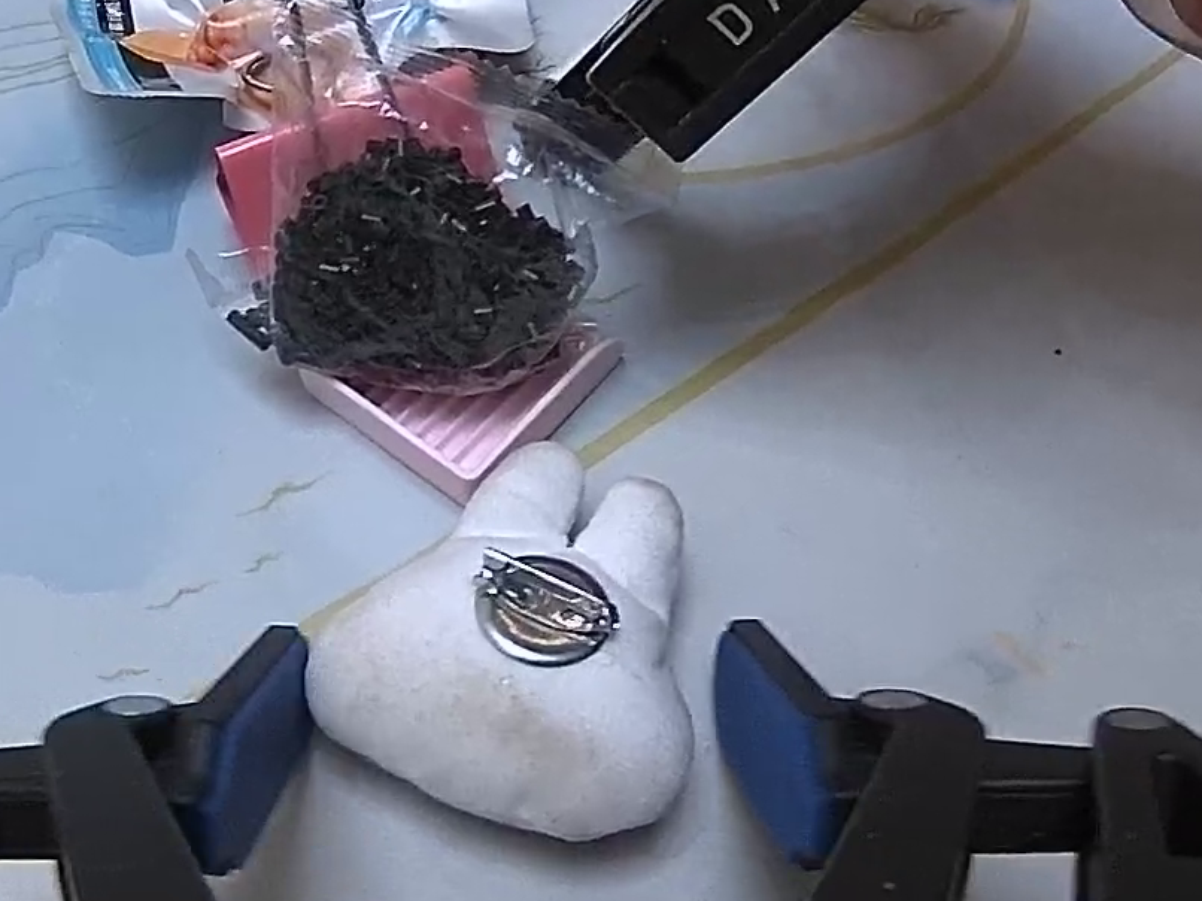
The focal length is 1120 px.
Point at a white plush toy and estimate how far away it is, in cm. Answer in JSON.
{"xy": [579, 746], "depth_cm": 13.6}
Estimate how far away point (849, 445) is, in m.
0.192
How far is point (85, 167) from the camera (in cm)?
23.5
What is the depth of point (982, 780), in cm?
9.1
